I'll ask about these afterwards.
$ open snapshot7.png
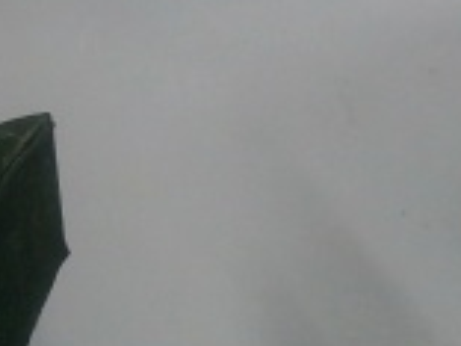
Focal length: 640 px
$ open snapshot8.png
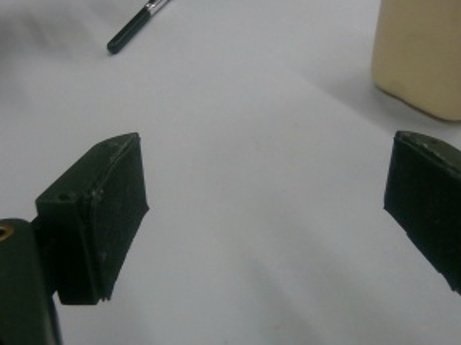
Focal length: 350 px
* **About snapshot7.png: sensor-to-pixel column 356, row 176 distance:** 20cm.
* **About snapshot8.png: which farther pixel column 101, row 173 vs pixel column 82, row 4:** Pixel column 82, row 4.
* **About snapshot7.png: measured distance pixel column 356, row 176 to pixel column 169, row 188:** 6cm.
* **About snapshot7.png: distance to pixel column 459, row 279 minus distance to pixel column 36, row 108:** -7cm.
